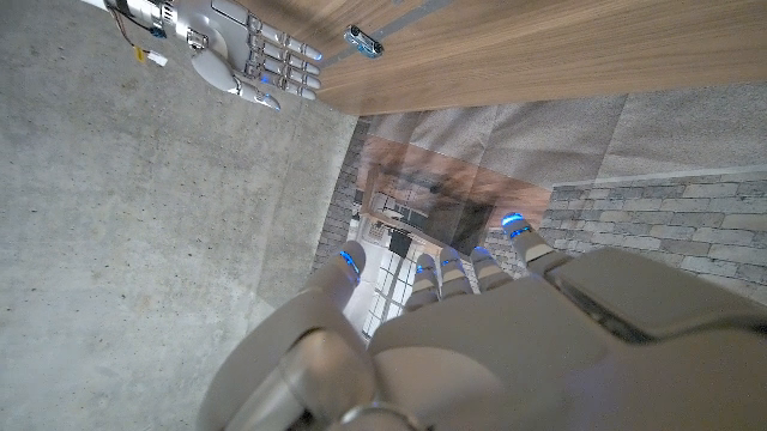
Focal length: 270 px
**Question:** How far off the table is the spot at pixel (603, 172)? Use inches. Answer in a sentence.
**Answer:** Measured up from the table, the spot at pixel (603, 172) is at 3.9 inches.

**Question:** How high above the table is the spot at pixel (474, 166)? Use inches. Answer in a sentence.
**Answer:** Relative to the table, the height of the spot at pixel (474, 166) is 4.5 inches.

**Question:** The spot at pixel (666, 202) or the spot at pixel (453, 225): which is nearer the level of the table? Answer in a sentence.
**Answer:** Of the spot at pixel (666, 202) and the spot at pixel (453, 225), the spot at pixel (666, 202) is lower.

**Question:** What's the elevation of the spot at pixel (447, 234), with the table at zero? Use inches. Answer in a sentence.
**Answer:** The spot at pixel (447, 234) is 10.7 inches above the table.

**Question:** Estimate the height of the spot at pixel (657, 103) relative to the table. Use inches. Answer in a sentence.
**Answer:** Measured up from the table, the spot at pixel (657, 103) is at 0.0 inches.

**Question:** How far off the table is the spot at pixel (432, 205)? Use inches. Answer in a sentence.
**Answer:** Relative to the table, the height of the spot at pixel (432, 205) is 8.6 inches.

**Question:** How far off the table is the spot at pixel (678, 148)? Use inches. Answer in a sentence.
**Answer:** The spot at pixel (678, 148) is 2.3 inches above the table.

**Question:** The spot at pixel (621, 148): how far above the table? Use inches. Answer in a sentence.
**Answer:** The spot at pixel (621, 148) is 2.5 inches above the table.

